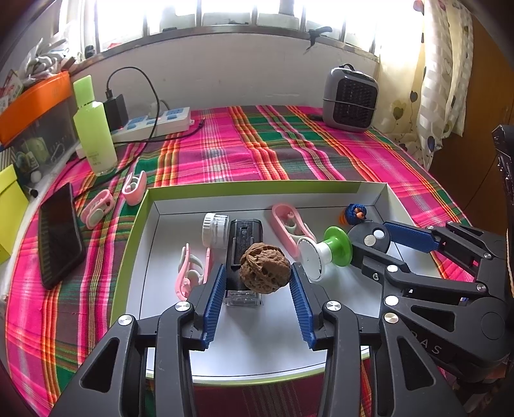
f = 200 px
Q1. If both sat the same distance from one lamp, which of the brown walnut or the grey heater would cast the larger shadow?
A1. the grey heater

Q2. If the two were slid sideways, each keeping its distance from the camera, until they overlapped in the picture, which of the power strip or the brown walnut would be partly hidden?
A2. the power strip

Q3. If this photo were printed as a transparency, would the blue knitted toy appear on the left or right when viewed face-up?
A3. right

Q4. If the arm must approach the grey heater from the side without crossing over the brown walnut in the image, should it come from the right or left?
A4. right

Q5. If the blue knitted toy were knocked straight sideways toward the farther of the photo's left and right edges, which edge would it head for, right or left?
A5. left

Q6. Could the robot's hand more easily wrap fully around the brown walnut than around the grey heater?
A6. yes

